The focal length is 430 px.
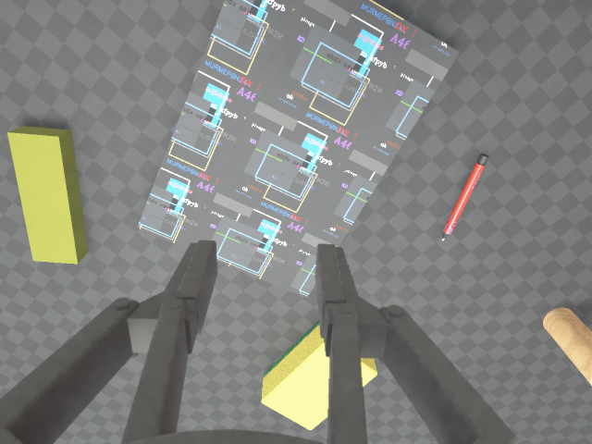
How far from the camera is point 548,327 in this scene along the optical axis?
434 millimetres

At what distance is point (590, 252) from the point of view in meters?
0.408

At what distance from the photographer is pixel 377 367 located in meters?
0.468

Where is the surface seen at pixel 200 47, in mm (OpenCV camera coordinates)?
(-73, -133, 327)

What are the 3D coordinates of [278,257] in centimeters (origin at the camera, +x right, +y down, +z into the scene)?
(-1.6, 3.2, 38.9)

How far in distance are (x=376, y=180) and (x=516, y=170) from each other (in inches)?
4.94

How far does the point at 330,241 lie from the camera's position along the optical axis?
1.256 feet

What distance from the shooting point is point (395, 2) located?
0.315 metres

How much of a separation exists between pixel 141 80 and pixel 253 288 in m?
0.211

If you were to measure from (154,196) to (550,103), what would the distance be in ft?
1.099

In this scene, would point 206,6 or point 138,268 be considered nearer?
point 206,6

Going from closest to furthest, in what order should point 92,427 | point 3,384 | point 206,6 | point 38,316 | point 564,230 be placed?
point 206,6, point 564,230, point 38,316, point 3,384, point 92,427

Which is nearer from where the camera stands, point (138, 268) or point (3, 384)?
point (138, 268)

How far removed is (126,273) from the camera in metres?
0.413

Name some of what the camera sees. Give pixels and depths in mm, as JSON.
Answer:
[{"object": "block", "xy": [49, 193], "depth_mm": 355}, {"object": "book", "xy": [290, 130], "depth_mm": 340}, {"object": "sponge", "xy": [304, 380], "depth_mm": 421}, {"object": "pen", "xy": [465, 195], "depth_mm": 374}, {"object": "cylinder", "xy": [572, 339], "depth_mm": 401}]

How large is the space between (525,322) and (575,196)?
14.0 cm

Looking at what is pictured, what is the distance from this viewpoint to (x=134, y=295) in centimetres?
42.4

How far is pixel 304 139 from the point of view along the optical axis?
0.342 m
